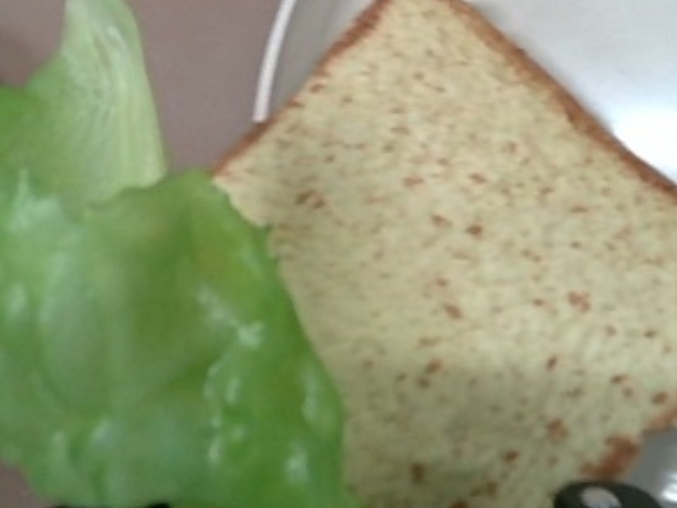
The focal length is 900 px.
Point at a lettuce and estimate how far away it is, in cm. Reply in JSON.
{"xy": [103, 321], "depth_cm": 9.4}
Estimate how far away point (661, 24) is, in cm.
20.6
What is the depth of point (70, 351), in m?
0.094
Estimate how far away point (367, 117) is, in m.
0.208
